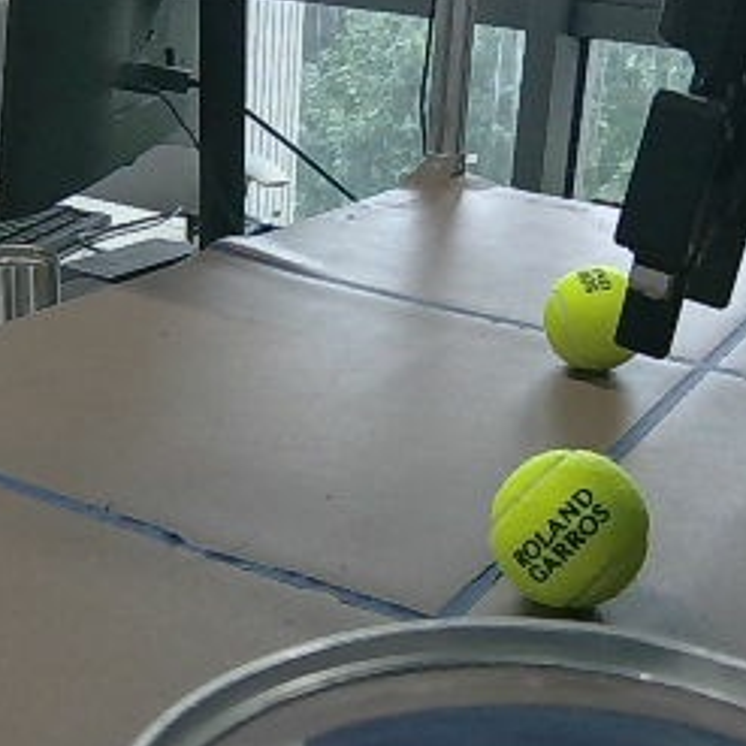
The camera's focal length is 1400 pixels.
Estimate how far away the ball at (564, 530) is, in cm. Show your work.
Physical span ≈ 6.6 cm
Edge pixels: (490, 530), (647, 530)
Span in the image = 647 - 490 = 157 px
Depth = focal length * physical span / span in the image = 1400 * 6.6 / 157 = 58.9 cm
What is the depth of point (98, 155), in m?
1.130
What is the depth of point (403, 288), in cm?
105.0
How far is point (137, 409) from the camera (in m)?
0.786
